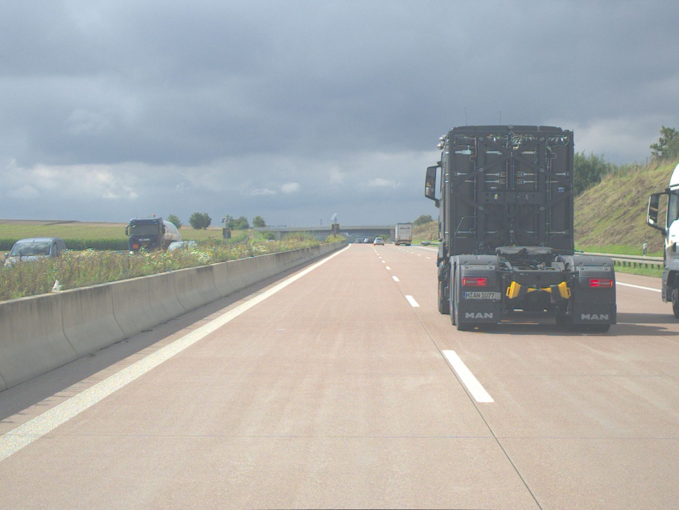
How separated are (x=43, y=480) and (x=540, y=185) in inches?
696

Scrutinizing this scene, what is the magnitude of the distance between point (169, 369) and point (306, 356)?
235cm

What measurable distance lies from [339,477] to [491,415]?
3.43m

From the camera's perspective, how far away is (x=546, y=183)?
84.2 ft

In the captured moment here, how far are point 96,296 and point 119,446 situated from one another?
870 cm

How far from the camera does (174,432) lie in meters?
11.2

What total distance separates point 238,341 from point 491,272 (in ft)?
13.0

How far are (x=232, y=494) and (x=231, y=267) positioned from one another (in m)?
27.8

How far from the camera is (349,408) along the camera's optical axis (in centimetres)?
1280

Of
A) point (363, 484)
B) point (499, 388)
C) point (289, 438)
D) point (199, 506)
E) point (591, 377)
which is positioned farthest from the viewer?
point (591, 377)

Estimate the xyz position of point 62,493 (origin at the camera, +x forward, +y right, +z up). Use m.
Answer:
(8.61, -1.63, -1.39)

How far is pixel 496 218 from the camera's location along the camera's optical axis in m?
25.8

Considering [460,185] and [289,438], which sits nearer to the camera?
[289,438]

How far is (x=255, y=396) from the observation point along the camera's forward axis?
13806 mm

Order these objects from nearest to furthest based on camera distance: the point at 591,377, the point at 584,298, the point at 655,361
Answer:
the point at 591,377, the point at 655,361, the point at 584,298

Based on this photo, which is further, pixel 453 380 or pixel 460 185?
pixel 460 185

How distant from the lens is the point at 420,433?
1135 cm

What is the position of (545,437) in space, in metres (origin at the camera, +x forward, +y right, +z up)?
(11.15, 1.58, -1.39)

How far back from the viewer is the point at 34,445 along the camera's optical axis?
10603 mm

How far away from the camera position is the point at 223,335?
21.9 meters

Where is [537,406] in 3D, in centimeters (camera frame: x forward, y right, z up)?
(1316, 180, -136)

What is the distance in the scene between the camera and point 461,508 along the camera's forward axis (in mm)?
8144

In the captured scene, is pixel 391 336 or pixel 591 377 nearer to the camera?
pixel 591 377
